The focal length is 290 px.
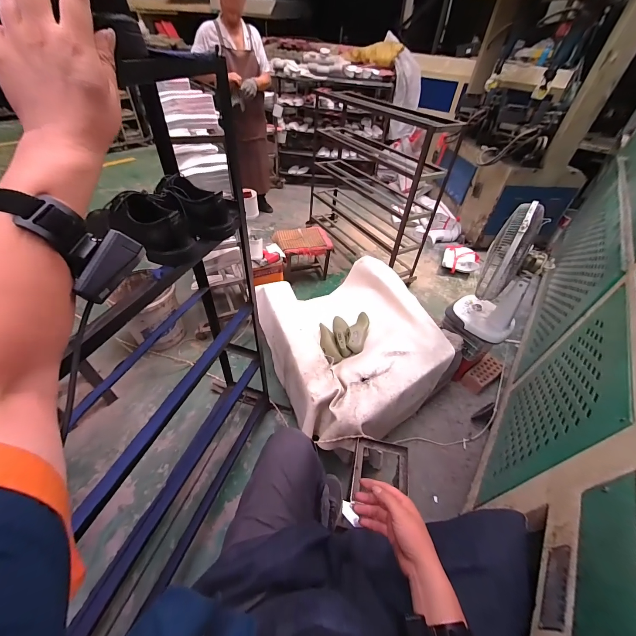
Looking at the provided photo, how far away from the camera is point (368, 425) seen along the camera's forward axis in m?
1.090

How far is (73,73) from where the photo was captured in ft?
0.818

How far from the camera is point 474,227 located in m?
2.481

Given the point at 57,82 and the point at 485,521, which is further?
the point at 485,521

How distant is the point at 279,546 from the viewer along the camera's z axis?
0.460m

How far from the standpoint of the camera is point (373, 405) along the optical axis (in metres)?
1.102

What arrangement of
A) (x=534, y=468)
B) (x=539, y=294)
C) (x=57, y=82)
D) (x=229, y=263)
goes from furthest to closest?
(x=539, y=294) > (x=229, y=263) > (x=534, y=468) > (x=57, y=82)

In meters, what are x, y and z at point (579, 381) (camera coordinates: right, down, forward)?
(0.735, 0.180, 0.810)

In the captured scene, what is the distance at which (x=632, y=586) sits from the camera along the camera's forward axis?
37.5 centimetres

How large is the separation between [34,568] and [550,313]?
1.837 meters

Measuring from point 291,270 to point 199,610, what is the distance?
1884 mm

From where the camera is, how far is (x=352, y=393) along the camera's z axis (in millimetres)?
1113

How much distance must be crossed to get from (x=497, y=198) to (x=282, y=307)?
1927 mm

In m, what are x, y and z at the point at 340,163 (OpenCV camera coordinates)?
(0.178, -1.226, 2.280)

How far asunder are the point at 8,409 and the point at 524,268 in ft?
4.866

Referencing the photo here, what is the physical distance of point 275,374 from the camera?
5.036 feet

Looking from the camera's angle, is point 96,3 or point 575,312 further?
point 575,312

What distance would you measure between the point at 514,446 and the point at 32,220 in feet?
4.129

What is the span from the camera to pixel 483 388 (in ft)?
5.104

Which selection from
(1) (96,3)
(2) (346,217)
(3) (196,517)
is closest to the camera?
(1) (96,3)

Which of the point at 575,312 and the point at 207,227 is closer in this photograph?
the point at 207,227

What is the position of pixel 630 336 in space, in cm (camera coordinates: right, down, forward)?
(74.4, 4.5, 68.4)

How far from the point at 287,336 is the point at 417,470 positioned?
2.727ft
